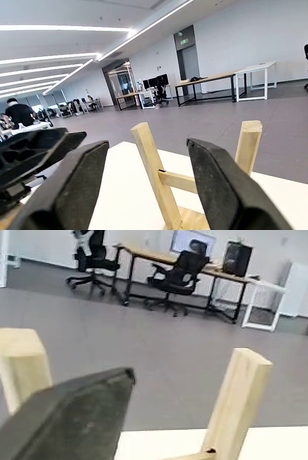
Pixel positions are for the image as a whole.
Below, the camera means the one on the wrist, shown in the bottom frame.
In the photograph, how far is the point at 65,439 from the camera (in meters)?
0.070

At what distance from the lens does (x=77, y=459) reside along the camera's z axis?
0.242ft

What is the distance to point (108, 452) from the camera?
0.285ft

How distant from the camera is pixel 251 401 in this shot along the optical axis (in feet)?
0.673
